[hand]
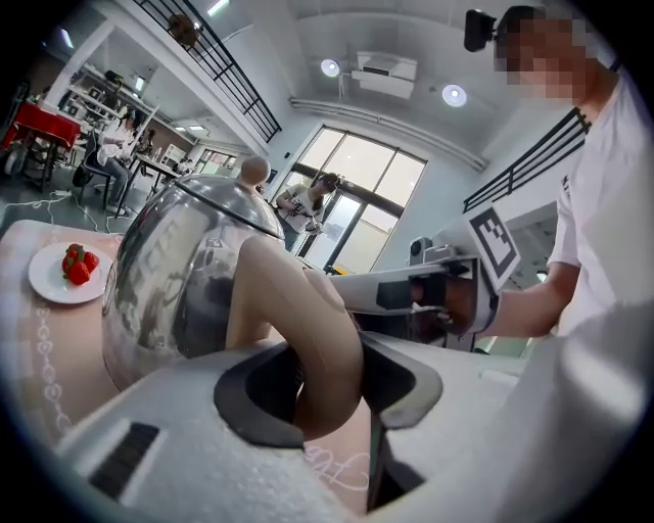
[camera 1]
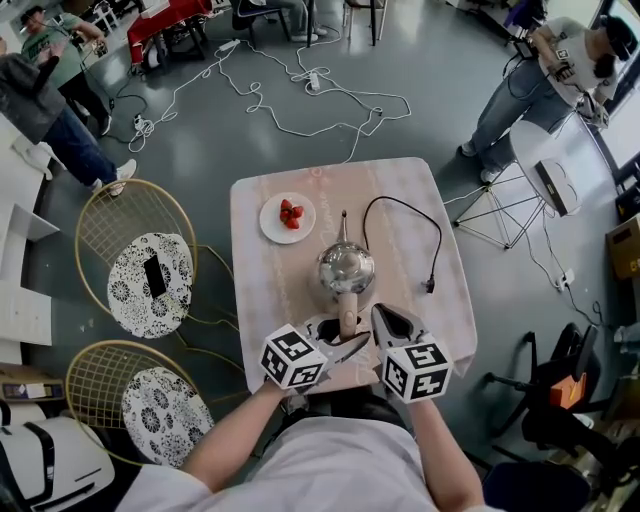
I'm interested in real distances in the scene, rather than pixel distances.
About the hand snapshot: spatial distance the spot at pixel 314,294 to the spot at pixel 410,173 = 463.5 cm
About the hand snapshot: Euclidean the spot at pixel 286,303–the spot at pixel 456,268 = 13.9 cm
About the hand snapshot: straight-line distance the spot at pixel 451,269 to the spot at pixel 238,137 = 513.8 cm
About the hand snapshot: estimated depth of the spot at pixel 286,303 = 7.9 cm
